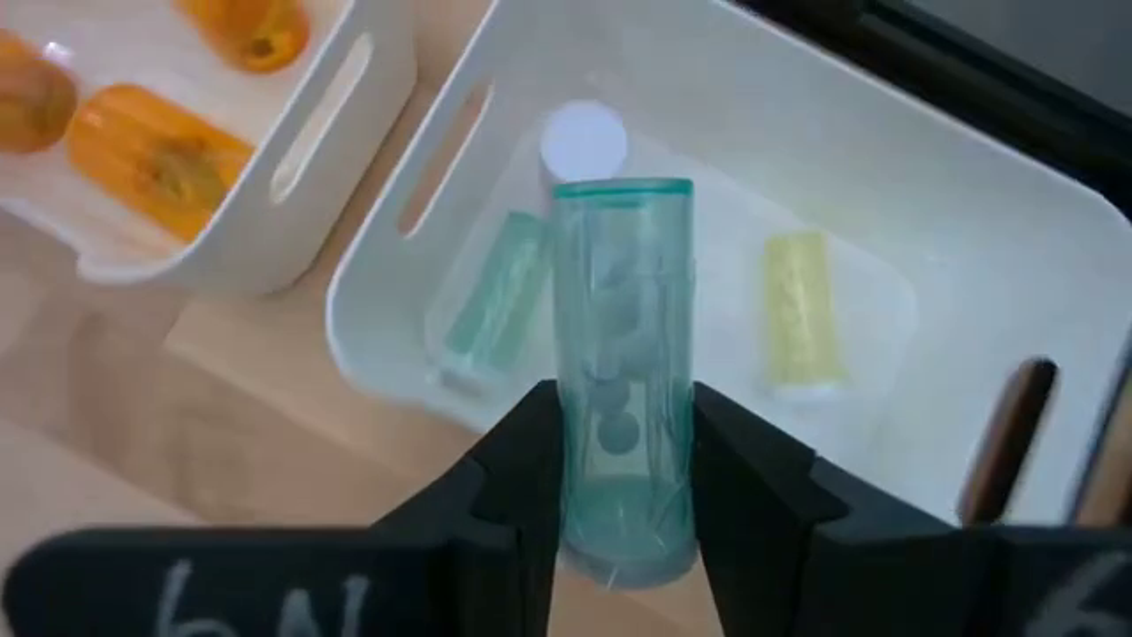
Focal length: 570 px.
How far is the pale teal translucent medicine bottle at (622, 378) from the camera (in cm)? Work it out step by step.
Actual size ≈ 6.5 cm
Opposite edges: (621, 179), (625, 586)
Size in the image = sqrt((625 - 621)^2 + (586 - 179)^2) = 407 px
Distance = focal length * actual size / size in the image = 570 * 6.5 / 407 = 9.1 cm
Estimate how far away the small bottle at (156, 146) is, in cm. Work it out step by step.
Actual size ≈ 3.7 cm
Opposite edges: (123, 204), (179, 107)
Size in the image = sqrt((179 - 123)^2 + (204 - 107)^2) = 112 px
Distance = focal length * actual size / size in the image = 570 * 3.7 / 112 = 18.8 cm
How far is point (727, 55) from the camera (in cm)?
17.5
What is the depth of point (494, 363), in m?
0.214
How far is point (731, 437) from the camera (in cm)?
8.2
